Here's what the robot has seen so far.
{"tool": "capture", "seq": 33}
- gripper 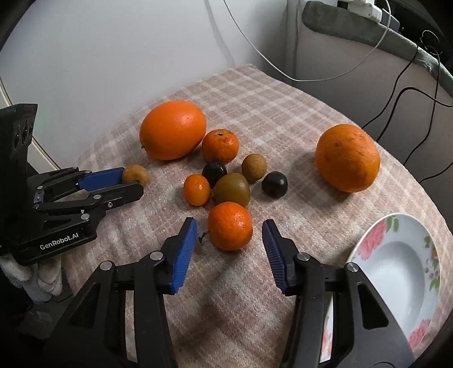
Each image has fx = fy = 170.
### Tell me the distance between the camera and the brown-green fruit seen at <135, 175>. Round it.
6 inches

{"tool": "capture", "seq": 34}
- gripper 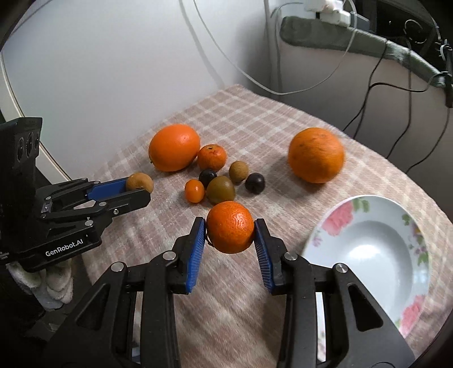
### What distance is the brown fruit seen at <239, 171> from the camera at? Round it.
8 inches

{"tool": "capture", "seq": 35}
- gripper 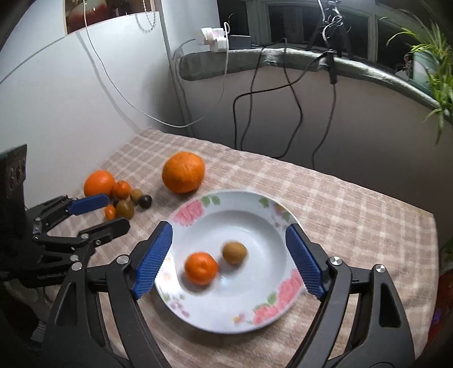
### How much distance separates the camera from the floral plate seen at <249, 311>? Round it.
5 inches

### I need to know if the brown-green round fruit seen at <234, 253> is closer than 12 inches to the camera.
yes

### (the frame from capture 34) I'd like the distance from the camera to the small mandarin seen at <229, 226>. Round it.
4 inches

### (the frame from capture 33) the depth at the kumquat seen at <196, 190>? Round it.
6 inches

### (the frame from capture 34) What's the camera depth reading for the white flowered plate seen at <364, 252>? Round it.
5 inches

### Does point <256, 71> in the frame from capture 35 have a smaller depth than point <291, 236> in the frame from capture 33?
no

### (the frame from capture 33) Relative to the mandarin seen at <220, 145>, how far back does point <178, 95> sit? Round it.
4 inches

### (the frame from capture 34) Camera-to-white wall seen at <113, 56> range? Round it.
8 inches

